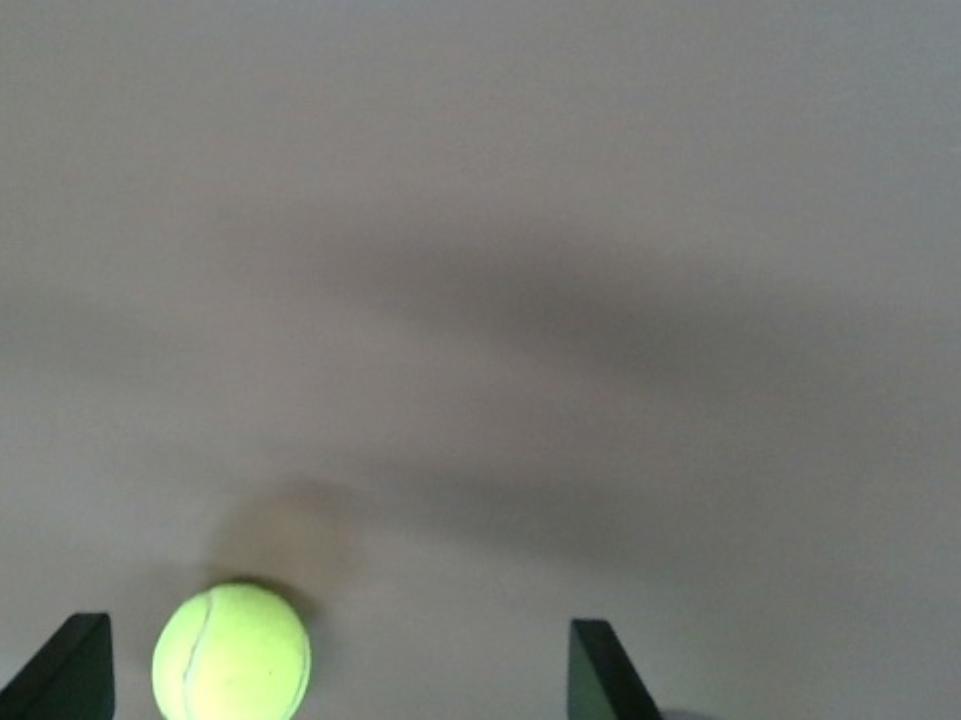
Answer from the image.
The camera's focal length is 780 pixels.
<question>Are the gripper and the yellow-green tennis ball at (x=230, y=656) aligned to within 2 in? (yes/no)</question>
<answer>No</answer>
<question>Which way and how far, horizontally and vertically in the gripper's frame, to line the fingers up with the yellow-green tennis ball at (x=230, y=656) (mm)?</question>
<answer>Left by 59 mm, down by 86 mm</answer>
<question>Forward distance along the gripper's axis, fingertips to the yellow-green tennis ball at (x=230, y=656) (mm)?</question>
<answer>About 153 mm</answer>
